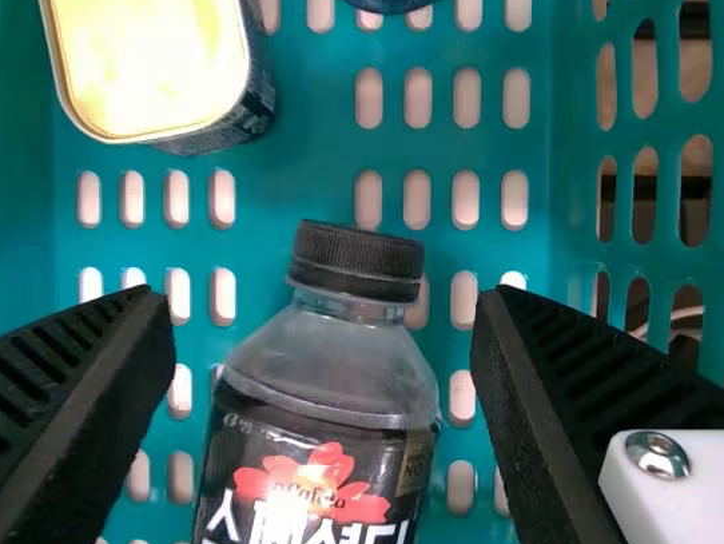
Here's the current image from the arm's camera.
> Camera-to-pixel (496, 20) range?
about 0.186 m
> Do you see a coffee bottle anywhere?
yep
